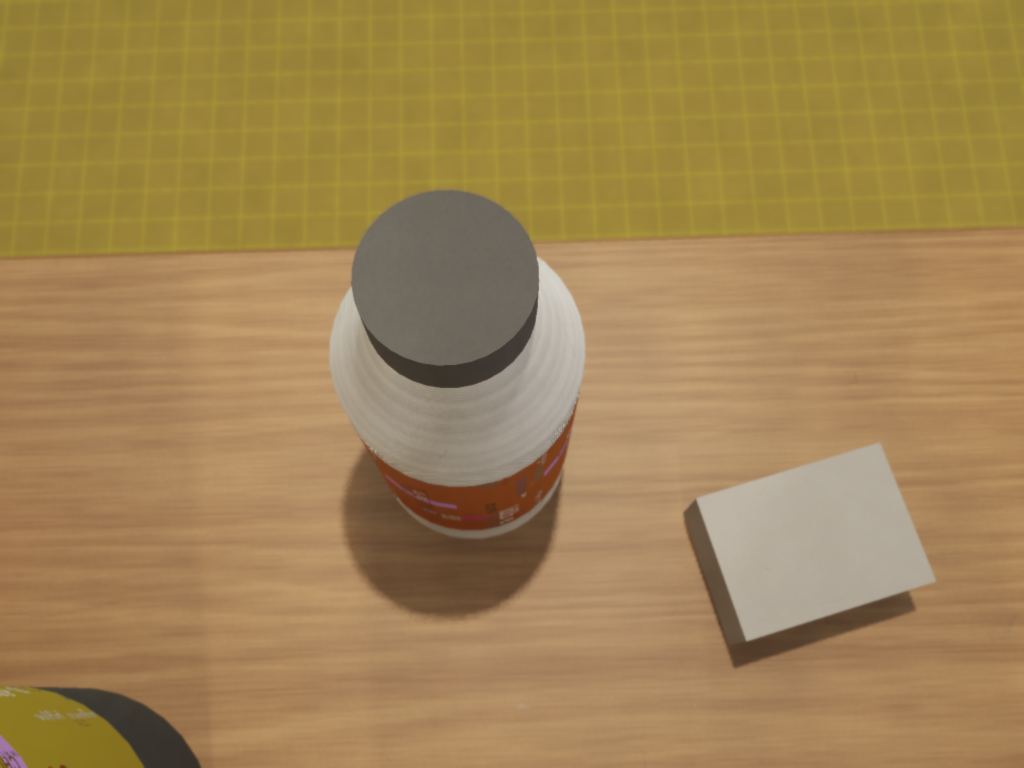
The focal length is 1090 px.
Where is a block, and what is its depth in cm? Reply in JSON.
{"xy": [806, 543], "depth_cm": 26.3}
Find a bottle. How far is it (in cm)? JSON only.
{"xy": [459, 362], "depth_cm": 16.9}
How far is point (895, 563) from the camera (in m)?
0.26
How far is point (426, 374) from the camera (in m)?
0.17
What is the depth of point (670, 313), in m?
0.30
